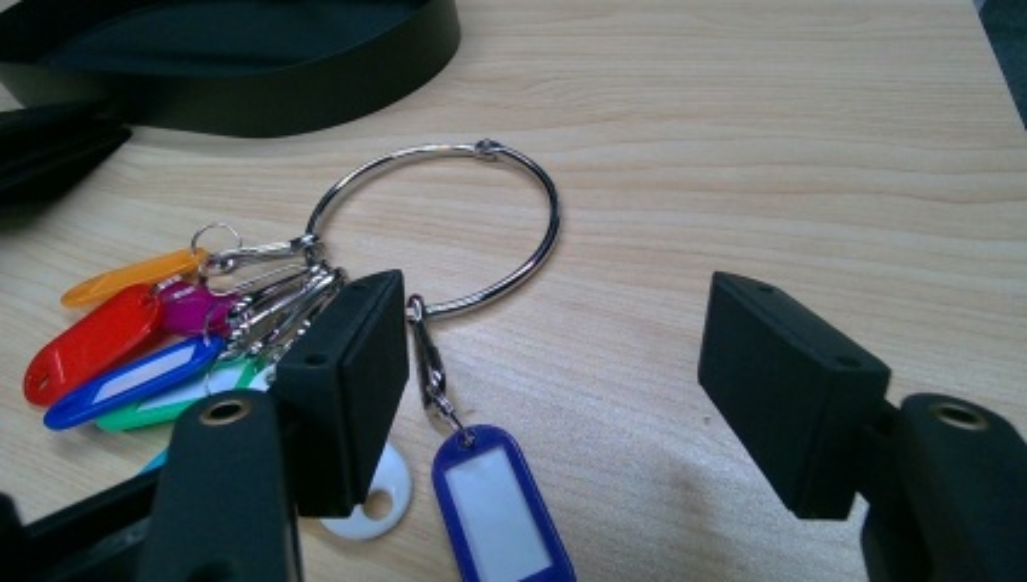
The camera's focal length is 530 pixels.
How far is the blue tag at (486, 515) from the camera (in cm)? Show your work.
Actual span: about 2.2 cm
Edges: (445, 529), (542, 497)
Span in pixels = sqrt((542 - 445)^2 + (529 - 497)^2) = 102 px
Distance from the camera = focal length * actual span / span in pixels = 530 * 2.2 / 102 = 11.4 cm
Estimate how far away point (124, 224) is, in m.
0.209
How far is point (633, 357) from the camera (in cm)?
13.8
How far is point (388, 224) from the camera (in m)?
0.186
